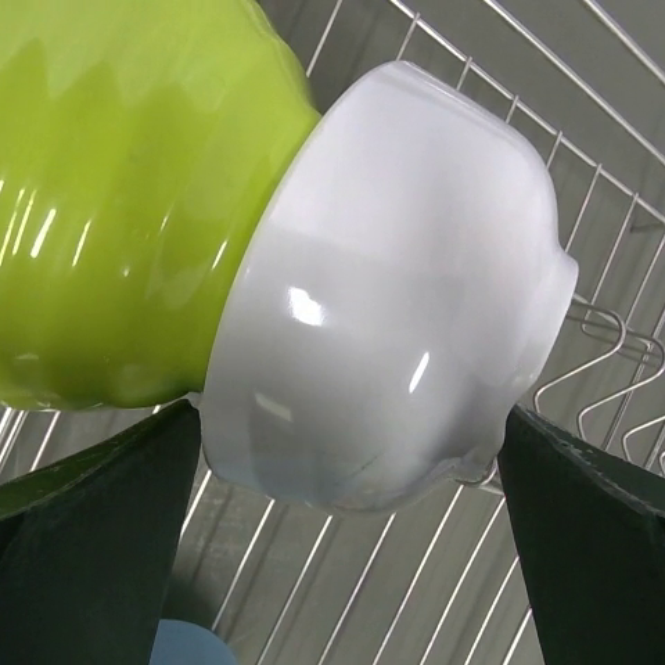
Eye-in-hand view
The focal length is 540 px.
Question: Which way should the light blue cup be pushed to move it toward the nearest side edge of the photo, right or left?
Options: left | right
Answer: left

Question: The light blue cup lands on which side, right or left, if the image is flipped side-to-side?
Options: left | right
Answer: right

